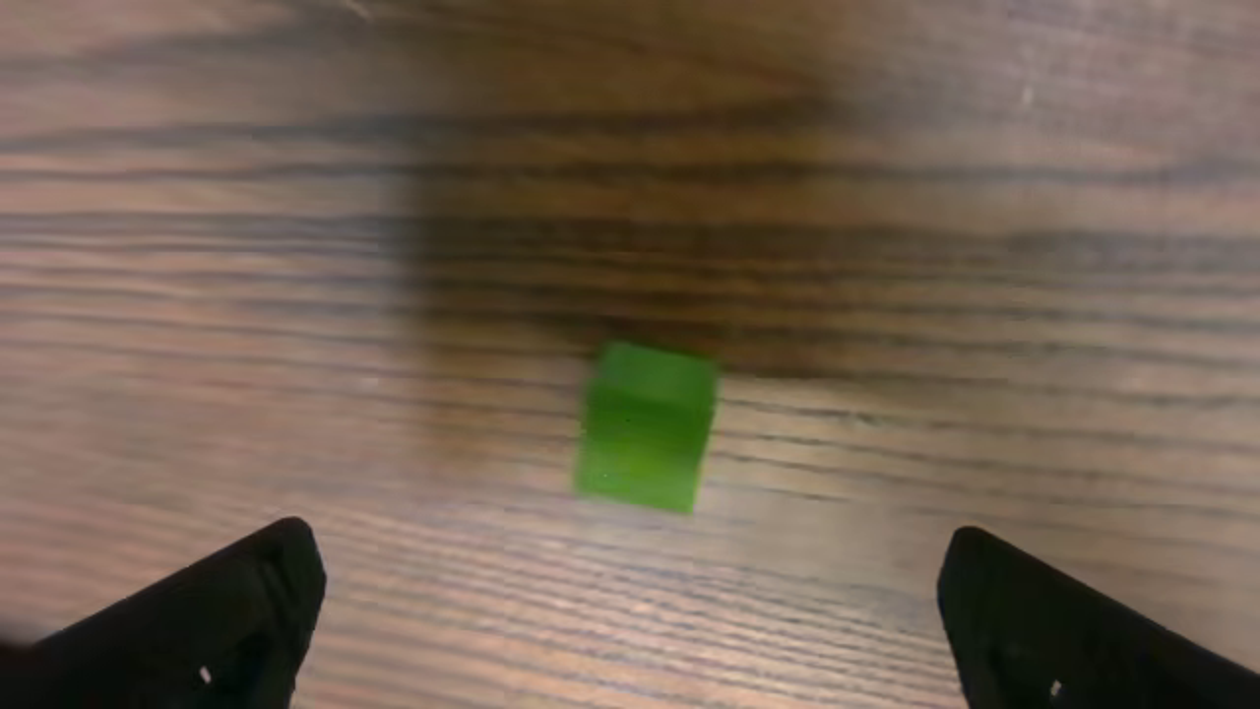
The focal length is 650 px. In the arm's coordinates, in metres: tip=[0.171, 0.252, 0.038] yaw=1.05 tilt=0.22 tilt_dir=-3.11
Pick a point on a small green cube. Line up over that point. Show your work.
Small green cube: at (648, 428)
Going straight down, the gripper lands at: (649, 464)
Error right in the image: about -0.001 m
Error up in the image: about 0.008 m
Image right, in the arm's axes = (cos(yaw), sin(yaw)) = (cos(1.05), sin(1.05)) = (0.498, 0.867)
Image up, in the arm's axes = (-sin(yaw), cos(yaw)) = (-0.867, 0.498)
Move = error right * image right + error up * image up = -0.001 * (0.498, 0.867) + 0.008 * (-0.867, 0.498) = (-0.007, 0.003) m
Goal = tip + move = (0.171, 0.252) + (-0.007, 0.003) = (0.164, 0.255) m
Distance to move = sqrt((-0.007)^2 + 0.003^2) = 0.008 m
Lined up before the move (within 0.02 m)? 0.008 < 0.02, so yes
